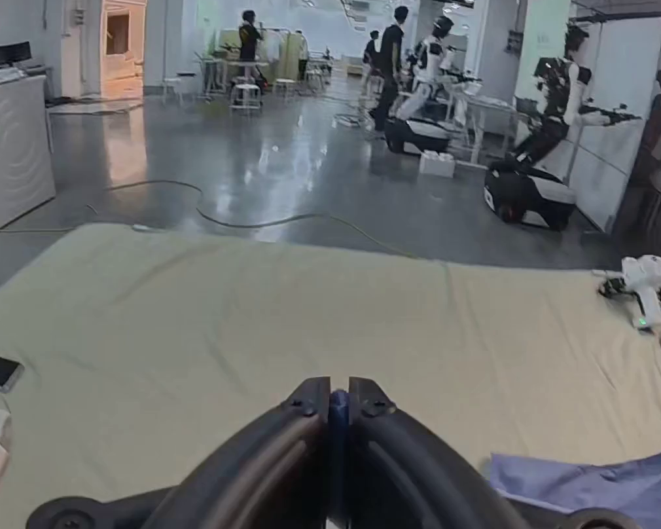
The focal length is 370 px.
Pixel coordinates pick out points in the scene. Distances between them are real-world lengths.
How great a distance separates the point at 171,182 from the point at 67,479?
2.546m

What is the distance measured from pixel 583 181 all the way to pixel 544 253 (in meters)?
1.225

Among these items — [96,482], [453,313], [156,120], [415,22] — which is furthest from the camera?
[415,22]

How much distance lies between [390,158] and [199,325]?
332.8 cm

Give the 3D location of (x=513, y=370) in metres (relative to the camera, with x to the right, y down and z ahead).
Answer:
(0.349, 0.213, 0.646)

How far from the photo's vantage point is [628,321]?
784mm

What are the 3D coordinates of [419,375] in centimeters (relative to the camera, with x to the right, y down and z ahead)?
(15.6, 20.0, 63.3)

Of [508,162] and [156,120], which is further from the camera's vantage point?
[156,120]

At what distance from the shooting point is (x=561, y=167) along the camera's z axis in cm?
317.1

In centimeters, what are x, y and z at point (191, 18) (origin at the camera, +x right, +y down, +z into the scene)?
(-256.1, -432.5, 535.9)

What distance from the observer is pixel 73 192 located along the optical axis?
88.54 inches

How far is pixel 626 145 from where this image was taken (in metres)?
2.099

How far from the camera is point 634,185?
85.91 inches

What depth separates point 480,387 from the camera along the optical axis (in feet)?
2.004

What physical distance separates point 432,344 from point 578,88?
228.3cm

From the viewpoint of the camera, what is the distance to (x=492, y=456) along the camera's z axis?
48.8 centimetres

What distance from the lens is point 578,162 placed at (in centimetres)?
285.2

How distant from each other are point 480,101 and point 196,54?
515.1 centimetres

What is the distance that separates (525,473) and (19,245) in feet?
7.695

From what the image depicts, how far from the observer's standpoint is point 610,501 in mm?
389

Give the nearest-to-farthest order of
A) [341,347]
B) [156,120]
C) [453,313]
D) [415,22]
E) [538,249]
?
[341,347] → [453,313] → [538,249] → [156,120] → [415,22]

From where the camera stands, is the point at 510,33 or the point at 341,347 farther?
the point at 510,33

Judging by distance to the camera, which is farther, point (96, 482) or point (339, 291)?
point (339, 291)
